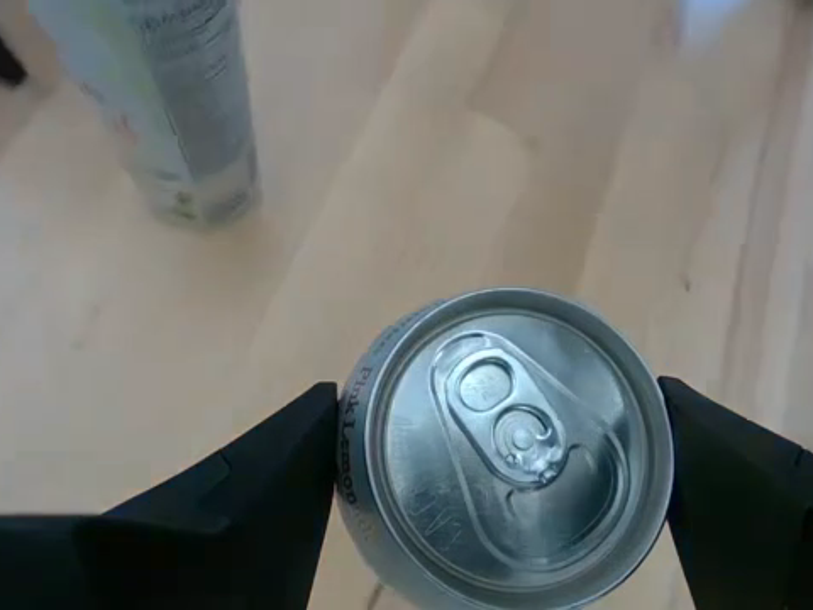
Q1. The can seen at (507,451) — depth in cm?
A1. 9

